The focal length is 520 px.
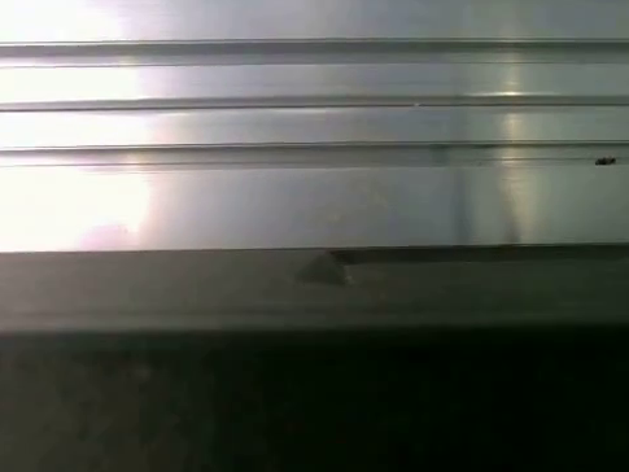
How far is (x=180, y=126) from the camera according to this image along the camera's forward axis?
0.203 meters

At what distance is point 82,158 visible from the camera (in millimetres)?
212

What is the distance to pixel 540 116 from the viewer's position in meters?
0.206

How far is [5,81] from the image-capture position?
203mm

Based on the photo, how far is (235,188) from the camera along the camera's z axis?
0.707 feet

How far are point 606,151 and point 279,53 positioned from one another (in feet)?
0.472

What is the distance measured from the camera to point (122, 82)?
20.2 cm

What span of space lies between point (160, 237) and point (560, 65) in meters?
0.177

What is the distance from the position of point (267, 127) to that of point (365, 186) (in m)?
0.047

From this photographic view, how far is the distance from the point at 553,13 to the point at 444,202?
8.6cm

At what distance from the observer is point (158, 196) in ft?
0.707

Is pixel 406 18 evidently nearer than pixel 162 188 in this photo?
Yes

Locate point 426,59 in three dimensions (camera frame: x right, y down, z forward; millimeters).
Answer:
(44, -70, 198)

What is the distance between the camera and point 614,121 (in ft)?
0.678

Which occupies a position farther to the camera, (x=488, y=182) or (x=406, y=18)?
(x=488, y=182)

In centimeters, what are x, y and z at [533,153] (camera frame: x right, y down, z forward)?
(9.3, -3.5, 21.3)

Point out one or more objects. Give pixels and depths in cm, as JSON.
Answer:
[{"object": "slatted table", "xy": [346, 73], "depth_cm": 19.9}]
